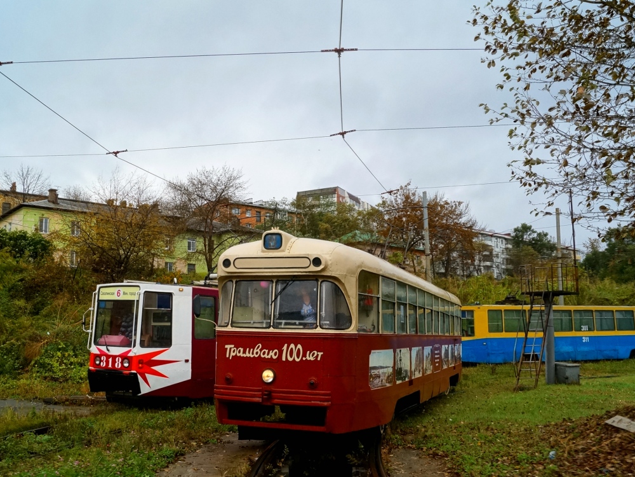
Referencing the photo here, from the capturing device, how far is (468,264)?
51139mm

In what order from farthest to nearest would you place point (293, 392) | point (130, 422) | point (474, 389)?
point (474, 389), point (130, 422), point (293, 392)

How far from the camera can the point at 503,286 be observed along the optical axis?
1502 inches

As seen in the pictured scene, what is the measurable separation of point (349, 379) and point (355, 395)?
0.28 meters

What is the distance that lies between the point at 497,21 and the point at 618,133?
7.25 feet

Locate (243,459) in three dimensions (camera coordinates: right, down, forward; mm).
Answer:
(-1063, 3172, 8549)

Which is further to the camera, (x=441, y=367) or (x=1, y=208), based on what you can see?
(x=1, y=208)

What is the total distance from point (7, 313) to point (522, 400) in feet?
60.6

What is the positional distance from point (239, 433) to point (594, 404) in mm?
8257

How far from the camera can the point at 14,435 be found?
9.01 m

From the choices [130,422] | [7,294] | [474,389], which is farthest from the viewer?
[7,294]

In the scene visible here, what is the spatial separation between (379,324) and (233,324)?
6.87 feet

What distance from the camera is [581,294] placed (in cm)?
3772

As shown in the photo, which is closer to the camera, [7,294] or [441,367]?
[441,367]

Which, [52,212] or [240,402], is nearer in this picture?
[240,402]

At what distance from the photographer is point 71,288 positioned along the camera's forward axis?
1067 inches

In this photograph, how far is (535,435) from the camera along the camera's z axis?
9.65 metres

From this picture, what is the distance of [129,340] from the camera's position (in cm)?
1207

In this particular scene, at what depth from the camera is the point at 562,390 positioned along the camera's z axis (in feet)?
51.5

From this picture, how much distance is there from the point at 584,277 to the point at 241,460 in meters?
38.3

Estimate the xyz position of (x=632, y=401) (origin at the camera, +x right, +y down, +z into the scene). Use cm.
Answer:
(696, 360, 1324)

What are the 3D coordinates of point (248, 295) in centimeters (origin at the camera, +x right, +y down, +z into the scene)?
(-95, 78, 818)

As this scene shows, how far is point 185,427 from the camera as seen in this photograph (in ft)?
33.8
